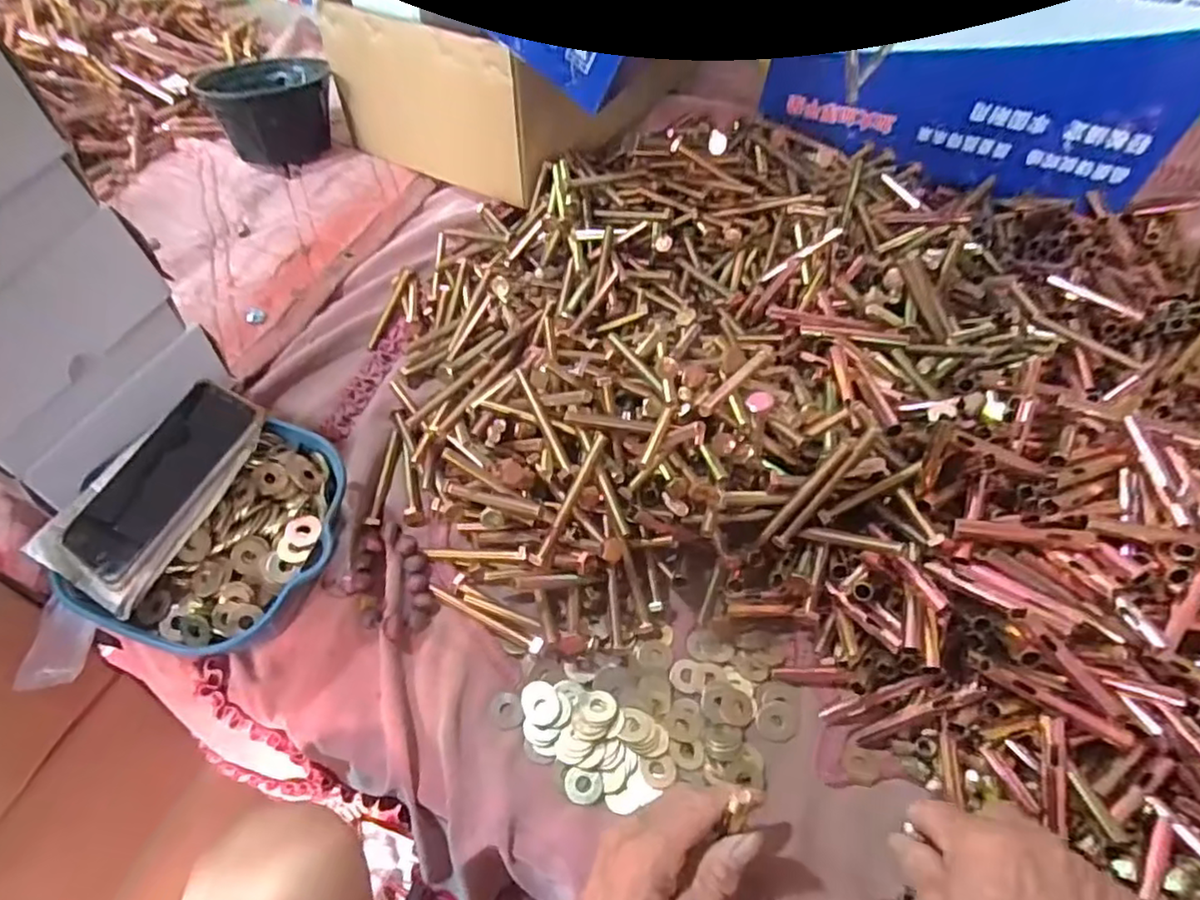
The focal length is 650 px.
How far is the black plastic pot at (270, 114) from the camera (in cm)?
80.8
